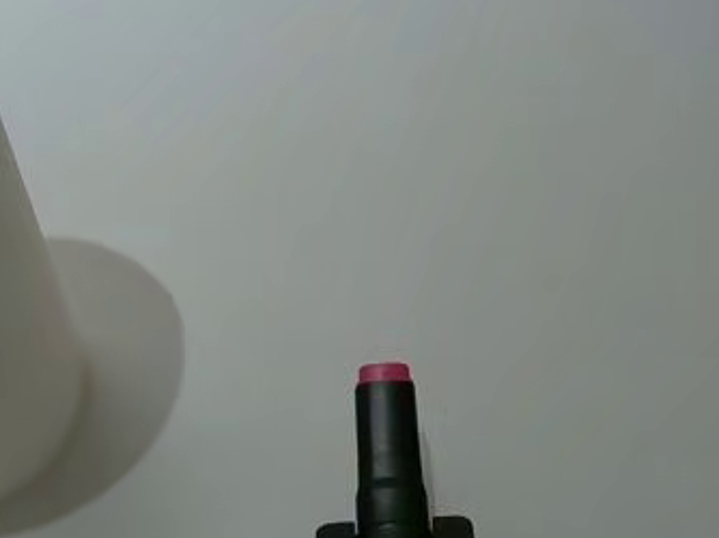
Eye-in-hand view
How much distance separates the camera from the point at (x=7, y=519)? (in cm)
21.8
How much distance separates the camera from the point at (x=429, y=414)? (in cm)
23.1
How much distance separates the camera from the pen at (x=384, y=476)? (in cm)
16.3
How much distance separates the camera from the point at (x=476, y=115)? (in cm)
28.8
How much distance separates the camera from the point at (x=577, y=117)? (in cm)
28.6
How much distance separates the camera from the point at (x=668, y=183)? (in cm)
27.0
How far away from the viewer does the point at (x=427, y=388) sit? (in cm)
23.5
